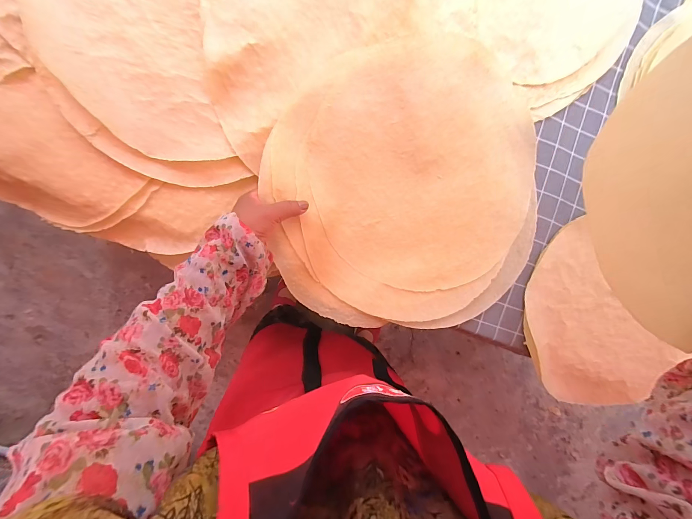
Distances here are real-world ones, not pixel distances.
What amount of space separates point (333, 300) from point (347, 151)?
0.219 metres

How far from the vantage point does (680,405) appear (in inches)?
10.24

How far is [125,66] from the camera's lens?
40.2 centimetres

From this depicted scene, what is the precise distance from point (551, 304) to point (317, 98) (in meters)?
0.504

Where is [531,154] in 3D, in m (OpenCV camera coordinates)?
(0.298, -0.169, 0.499)

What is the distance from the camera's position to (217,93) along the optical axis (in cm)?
42.0

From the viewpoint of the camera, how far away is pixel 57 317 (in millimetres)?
1069

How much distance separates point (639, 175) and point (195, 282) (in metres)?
0.531

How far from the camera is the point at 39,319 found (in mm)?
1086

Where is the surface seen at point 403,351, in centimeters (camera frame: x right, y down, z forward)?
(23.5, 37.4, 126.8)

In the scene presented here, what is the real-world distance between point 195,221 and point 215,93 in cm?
17.6

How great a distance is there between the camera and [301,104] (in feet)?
1.382

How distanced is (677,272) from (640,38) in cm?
46.8

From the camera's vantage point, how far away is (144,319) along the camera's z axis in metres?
0.295

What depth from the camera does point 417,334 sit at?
1.262m

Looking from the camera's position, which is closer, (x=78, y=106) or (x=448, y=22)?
(x=78, y=106)

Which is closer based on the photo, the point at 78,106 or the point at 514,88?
the point at 78,106

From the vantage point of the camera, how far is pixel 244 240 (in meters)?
0.349

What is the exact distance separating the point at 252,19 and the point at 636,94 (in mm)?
499

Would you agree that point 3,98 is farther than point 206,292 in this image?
Yes

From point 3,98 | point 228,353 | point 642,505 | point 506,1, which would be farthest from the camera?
point 228,353

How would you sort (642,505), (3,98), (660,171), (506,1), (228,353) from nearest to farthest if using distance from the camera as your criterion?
(642,505), (660,171), (3,98), (506,1), (228,353)

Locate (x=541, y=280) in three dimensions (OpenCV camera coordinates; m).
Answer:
(0.331, 0.036, 0.528)
